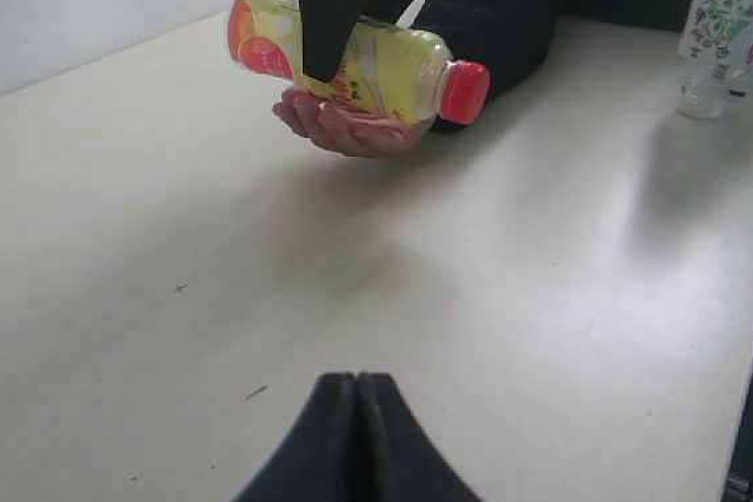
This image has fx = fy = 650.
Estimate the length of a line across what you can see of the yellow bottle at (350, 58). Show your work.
Actual size ≈ 18.1 cm
Edge pixels: (228, 25), (485, 95)
Apparent size = √((485 − 228)² + (95 − 25)²) = 266 px
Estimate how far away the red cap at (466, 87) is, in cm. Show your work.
Actual size ≈ 3.5 cm
Edge pixels: (456, 120), (475, 63)
Apparent size = √((475 − 456)² + (120 − 63)²) = 60 px
Distance = focal length × actual size / apparent size = 650 × 3.5 / 60 = 37.9 cm
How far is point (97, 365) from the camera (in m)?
0.367
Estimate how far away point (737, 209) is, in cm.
46.7
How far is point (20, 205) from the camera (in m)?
0.507
